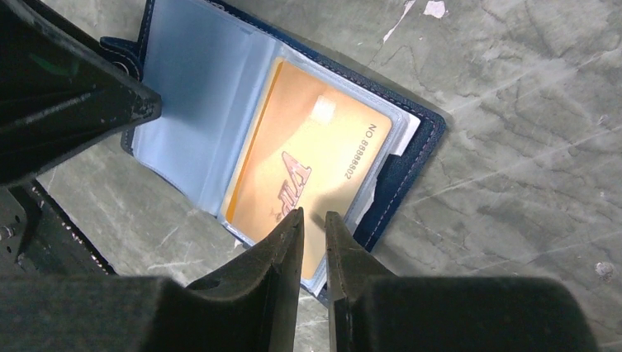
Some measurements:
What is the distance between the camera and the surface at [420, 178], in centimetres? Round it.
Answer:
It's roughly 15 centimetres from the lens.
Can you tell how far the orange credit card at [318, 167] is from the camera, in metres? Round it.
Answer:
It's about 0.15 metres away.
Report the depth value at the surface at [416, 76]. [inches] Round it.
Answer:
About 5 inches from the camera.
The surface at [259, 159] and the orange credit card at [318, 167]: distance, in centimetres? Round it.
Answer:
It's about 3 centimetres.
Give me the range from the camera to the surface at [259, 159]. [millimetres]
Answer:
166 millimetres.
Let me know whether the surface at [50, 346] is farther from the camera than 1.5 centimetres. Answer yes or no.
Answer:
yes
